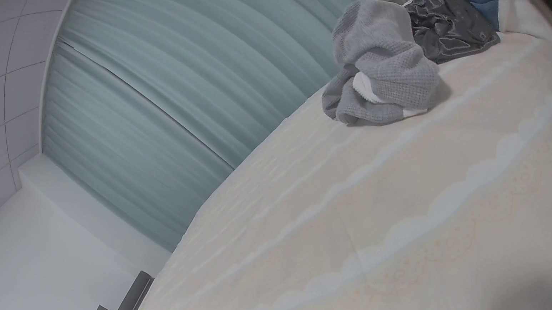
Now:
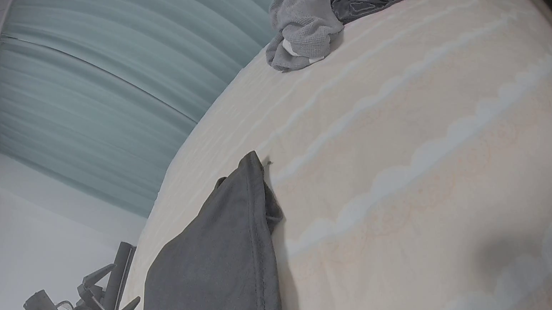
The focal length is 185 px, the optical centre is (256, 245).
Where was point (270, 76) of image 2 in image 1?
[327, 129]
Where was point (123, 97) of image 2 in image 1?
[165, 132]
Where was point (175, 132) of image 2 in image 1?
[210, 176]
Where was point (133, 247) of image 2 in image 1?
[151, 279]
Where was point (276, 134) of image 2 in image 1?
[363, 273]
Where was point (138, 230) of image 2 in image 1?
[159, 266]
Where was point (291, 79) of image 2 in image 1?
[373, 140]
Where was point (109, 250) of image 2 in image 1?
[128, 276]
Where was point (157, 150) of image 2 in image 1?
[192, 190]
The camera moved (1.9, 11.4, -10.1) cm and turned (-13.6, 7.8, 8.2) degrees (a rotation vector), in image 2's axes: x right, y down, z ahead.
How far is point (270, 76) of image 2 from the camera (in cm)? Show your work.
Same point in image 1: (327, 129)
Lens distortion: too large to triangulate
Depth ≈ 31.3 cm
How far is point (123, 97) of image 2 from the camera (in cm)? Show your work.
Same point in image 1: (165, 132)
Lens distortion: too large to triangulate
Depth ≈ 101.2 cm
